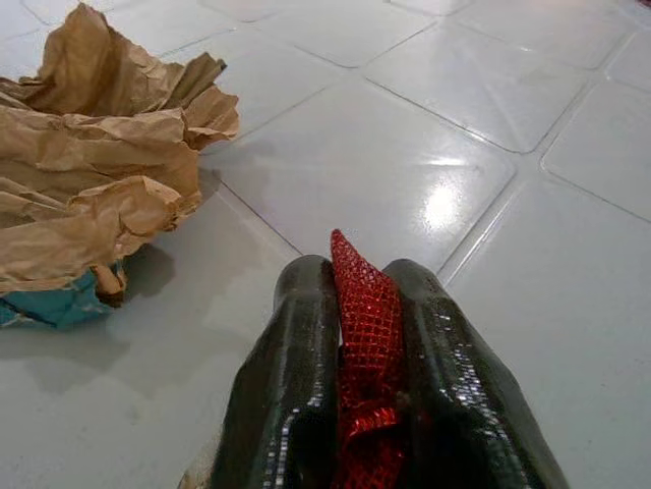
the point at (333, 196) camera depth:
6.5 inches
the point at (161, 34) depth:
11.5 inches
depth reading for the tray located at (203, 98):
Not in view
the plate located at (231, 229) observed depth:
Not in frame
